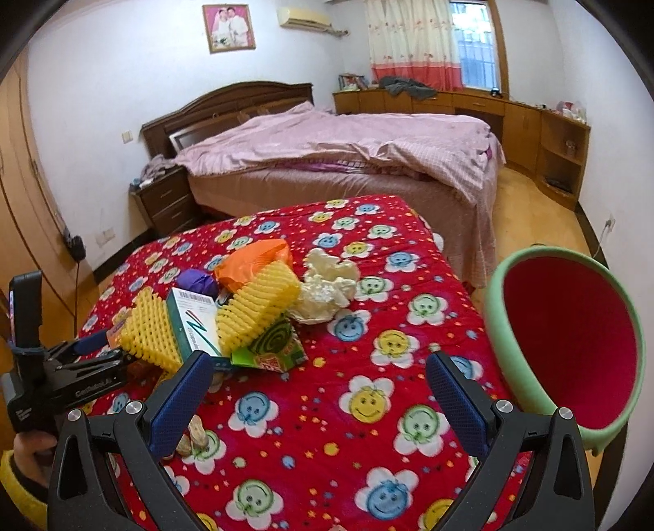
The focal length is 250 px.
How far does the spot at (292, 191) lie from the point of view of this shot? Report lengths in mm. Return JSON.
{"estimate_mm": 1024}

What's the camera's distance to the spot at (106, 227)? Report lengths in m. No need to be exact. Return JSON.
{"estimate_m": 1.42}

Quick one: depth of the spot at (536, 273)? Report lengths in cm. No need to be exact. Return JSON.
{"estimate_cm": 23}

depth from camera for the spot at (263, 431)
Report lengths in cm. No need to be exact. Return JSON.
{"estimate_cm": 16}

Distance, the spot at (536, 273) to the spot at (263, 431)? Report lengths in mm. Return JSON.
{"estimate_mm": 343}

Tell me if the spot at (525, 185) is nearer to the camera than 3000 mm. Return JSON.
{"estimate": true}

